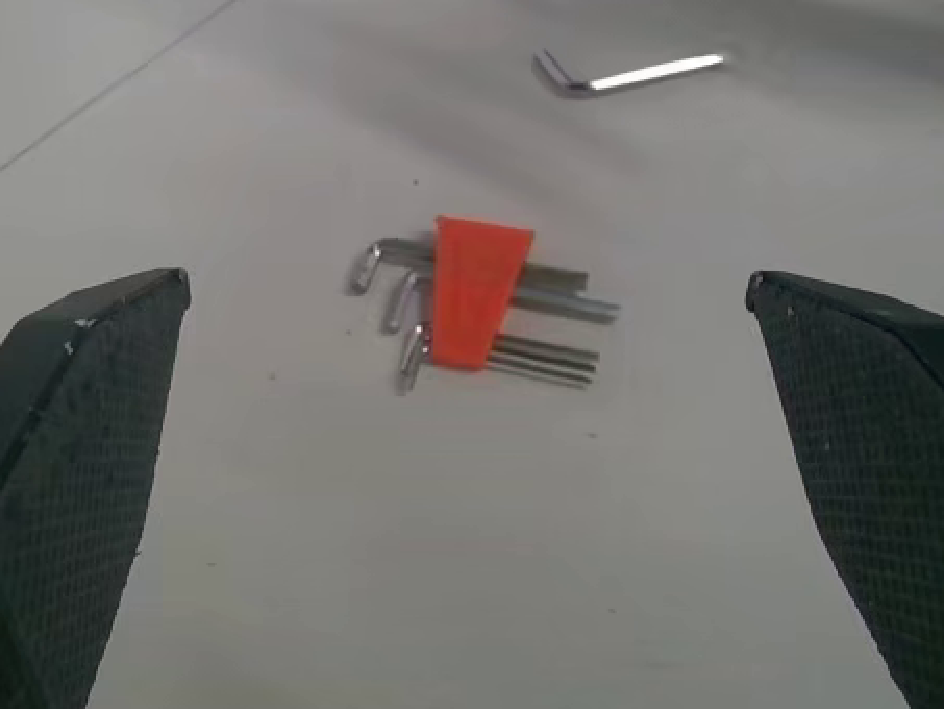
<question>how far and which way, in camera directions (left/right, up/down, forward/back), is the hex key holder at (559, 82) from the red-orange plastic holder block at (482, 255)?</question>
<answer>Right: 1.4 inches, up: 2.4 inches and forward: 2.4 inches.</answer>
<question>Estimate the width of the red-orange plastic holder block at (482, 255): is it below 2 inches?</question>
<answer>Yes.</answer>
